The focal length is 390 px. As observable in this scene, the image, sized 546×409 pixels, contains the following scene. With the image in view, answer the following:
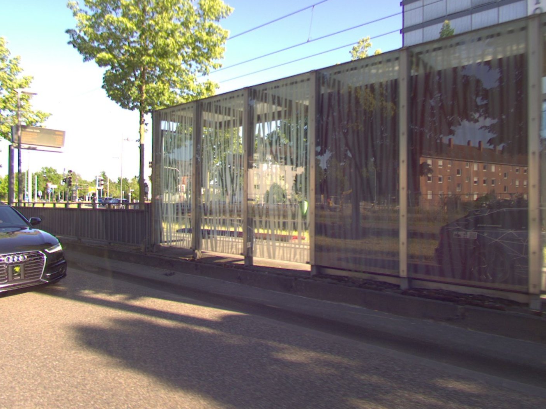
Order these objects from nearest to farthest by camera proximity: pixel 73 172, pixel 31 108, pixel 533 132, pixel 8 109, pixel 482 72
pixel 533 132
pixel 482 72
pixel 8 109
pixel 31 108
pixel 73 172

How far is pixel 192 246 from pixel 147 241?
895mm

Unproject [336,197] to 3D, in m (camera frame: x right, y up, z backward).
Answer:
(0.81, 0.10, -5.12)

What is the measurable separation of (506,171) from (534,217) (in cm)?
48

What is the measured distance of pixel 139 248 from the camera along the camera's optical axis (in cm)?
803

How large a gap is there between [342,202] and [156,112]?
554cm

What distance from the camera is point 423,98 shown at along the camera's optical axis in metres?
4.48

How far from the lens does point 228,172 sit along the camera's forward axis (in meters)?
6.16

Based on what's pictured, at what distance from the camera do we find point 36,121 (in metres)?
15.3

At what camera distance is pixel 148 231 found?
7435 millimetres

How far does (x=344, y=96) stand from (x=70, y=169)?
3091 cm

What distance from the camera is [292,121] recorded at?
531 centimetres

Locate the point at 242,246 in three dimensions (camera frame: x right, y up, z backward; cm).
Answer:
(-64, -83, -792)

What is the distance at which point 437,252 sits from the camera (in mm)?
4398

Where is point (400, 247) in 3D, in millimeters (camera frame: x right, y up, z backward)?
(1465, -483, -4631)

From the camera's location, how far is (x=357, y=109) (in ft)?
16.1

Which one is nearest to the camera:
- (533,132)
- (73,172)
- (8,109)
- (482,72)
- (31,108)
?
(533,132)

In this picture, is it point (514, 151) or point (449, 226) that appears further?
point (449, 226)

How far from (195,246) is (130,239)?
4.35 feet

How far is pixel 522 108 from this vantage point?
3906 millimetres

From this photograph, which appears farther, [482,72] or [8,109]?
[8,109]

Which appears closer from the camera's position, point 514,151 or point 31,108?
point 514,151

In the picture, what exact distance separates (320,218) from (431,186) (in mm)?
1436
